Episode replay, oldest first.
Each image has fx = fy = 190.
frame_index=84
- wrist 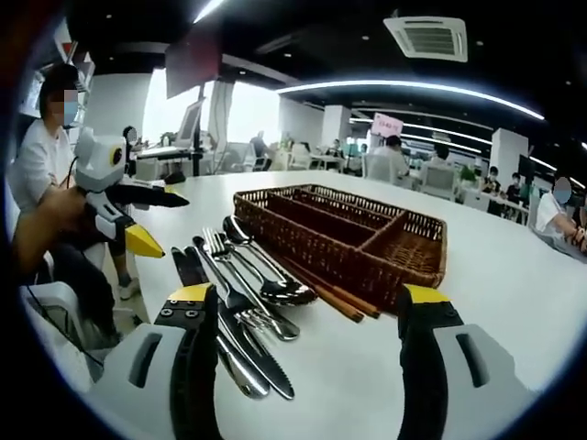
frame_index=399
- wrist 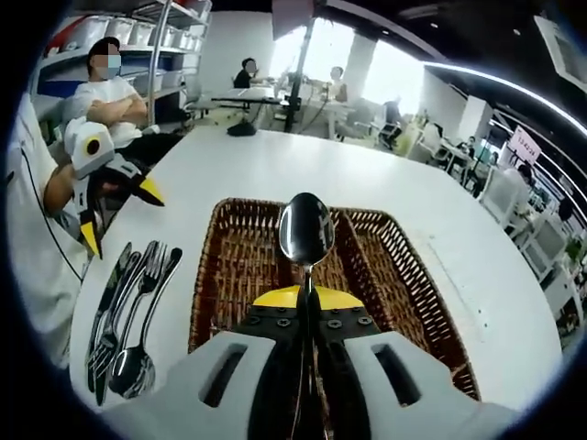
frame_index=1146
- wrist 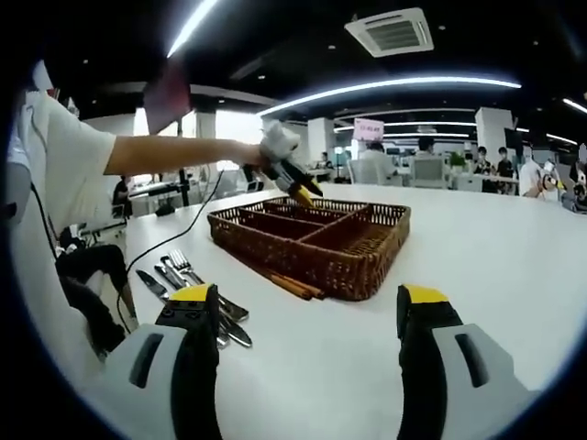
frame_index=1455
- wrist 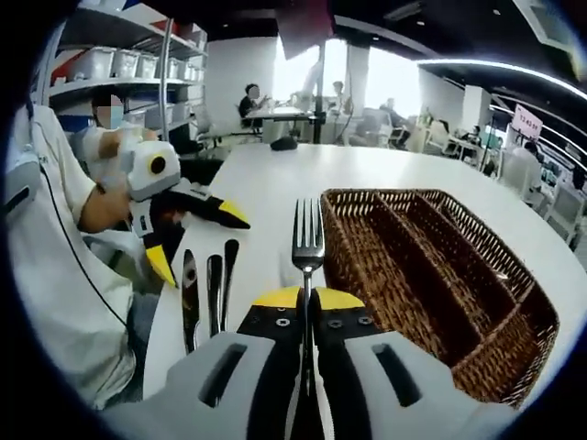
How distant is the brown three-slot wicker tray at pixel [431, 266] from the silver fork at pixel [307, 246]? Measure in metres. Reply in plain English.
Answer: Taking depth into account, the silver fork at pixel [307, 246] and the brown three-slot wicker tray at pixel [431, 266] are 0.125 meters apart.
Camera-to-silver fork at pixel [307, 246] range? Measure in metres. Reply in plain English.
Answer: Along the camera's viewing axis, the silver fork at pixel [307, 246] is 0.149 meters out.
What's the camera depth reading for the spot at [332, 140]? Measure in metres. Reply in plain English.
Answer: The photo places the spot at [332, 140] at a depth of 2.361 meters.
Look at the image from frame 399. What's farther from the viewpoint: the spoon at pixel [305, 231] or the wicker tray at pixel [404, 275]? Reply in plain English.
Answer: Of the spoon at pixel [305, 231] and the wicker tray at pixel [404, 275], the more distant from the viewpoint is the wicker tray.
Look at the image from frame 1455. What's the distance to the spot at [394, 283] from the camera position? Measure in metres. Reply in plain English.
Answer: The spot at [394, 283] is at a depth of 0.182 meters.
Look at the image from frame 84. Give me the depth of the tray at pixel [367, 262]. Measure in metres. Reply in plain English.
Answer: The tray at pixel [367, 262] is at a depth of 0.184 meters.
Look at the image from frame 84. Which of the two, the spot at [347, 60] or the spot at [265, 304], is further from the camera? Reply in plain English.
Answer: Of the pair the spot at [347, 60] and the spot at [265, 304], the one farther out is the spot at [347, 60].
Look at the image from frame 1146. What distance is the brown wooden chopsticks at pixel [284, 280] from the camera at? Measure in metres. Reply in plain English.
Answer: Looking through the camera, the brown wooden chopsticks at pixel [284, 280] are about 0.219 meters away.
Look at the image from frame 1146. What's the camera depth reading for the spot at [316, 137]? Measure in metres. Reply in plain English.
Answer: The z-distance from the camera to the spot at [316, 137] is 5.131 meters.
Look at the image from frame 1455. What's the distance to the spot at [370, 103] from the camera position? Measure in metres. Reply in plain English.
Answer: The distance between the lens and the spot at [370, 103] is 3.732 meters.
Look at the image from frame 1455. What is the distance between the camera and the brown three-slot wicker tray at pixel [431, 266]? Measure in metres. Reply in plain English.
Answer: The photo places the brown three-slot wicker tray at pixel [431, 266] at a depth of 0.154 meters.
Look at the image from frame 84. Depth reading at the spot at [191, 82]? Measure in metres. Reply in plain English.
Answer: Seen from the camera, the spot at [191, 82] lies at a depth of 0.658 meters.
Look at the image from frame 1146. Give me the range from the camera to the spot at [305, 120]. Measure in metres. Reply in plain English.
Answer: The range from the camera to the spot at [305, 120] is 5.302 meters.
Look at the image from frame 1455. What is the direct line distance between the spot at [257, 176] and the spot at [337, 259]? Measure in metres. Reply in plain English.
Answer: The estimated distance from the spot at [337, 259] to the spot at [257, 176] is 0.295 meters.
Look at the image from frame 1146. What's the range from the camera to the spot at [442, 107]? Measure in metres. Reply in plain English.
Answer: The spot at [442, 107] appears at a camera distance of 3.122 meters.
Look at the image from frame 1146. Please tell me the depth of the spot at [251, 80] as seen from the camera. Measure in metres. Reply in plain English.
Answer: The spot at [251, 80] has a depth from the camera of 3.135 meters.
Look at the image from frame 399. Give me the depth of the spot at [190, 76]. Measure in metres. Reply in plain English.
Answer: The spot at [190, 76] is at a depth of 2.104 meters.
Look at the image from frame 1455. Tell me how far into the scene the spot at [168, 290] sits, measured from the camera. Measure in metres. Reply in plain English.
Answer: Along the camera's viewing axis, the spot at [168, 290] is 0.154 meters out.
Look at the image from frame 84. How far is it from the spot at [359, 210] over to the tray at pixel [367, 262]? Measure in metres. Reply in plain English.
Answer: A straight line from the spot at [359, 210] to the tray at pixel [367, 262] would be 0.196 meters long.
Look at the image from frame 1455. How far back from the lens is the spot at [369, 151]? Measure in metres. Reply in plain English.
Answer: The spot at [369, 151] appears at a camera distance of 0.690 meters.
